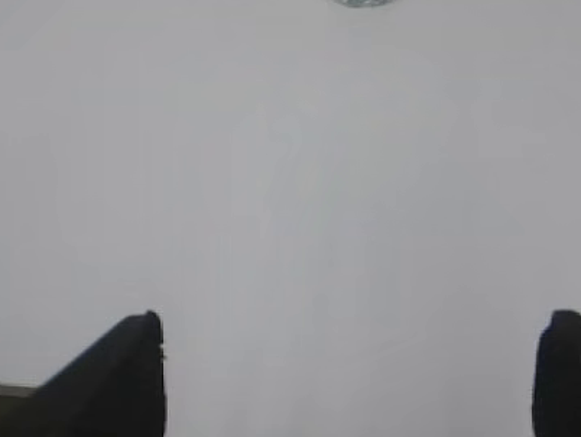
Depth reading at the spot at (81,253)?
40.3 cm
Out of the spot at (179,408) and the spot at (480,184), which is closer in?
the spot at (179,408)
Checking: how far is the spot at (390,240) from the spot at (451,362)?
7.7 cm
How far off is the spot at (122,84) from whoever took this picture?
47.7 cm
Of the spot at (218,170) and the spot at (451,362), is the latter farther from the camera? Return a boolean.
false
the depth at the spot at (390,240)?
39.4 cm
